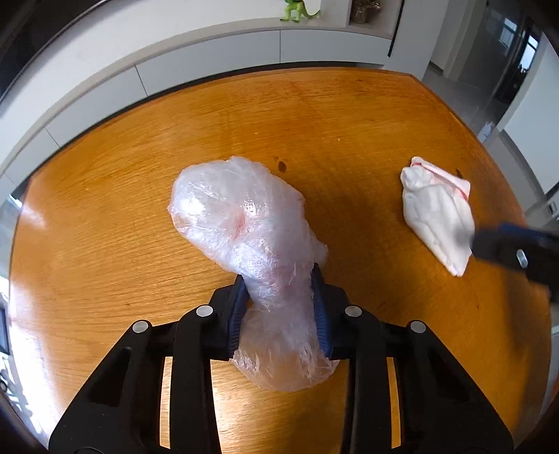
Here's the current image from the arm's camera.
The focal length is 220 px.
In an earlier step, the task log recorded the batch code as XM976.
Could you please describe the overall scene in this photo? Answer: A black gripper is reaching over a glossy orange-brown wooden surface and is positioned around a crumpled, translucent plastic bundle. A smaller whitish item lies to the right, near another dark object at the edge of the view. Pale panels and a grey floor are visible in the background.
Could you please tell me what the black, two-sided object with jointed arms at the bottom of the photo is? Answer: It is a robotic gripper.
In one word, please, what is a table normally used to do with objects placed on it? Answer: Support
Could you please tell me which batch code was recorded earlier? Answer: The recorded batch code was XM976.
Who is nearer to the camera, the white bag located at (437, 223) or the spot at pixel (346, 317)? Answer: The spot at pixel (346, 317).
